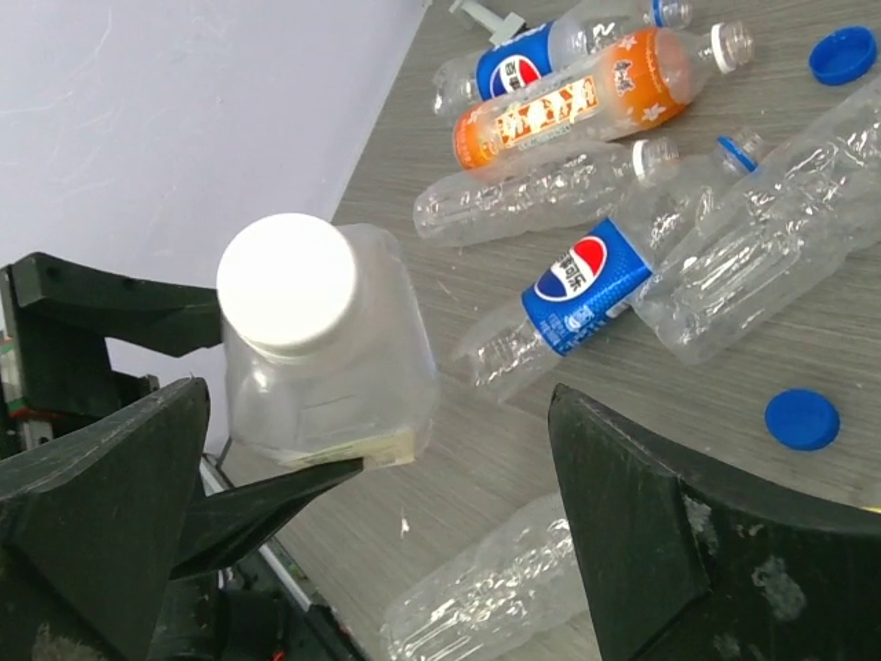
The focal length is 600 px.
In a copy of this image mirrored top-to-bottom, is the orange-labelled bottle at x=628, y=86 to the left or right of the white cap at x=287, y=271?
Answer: right
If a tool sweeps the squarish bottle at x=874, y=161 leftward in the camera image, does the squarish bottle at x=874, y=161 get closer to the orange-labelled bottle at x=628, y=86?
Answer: yes
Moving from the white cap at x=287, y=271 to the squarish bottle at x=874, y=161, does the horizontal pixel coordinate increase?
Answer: yes
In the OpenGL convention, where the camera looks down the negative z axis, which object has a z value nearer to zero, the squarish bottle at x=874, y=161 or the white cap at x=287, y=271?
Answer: the white cap
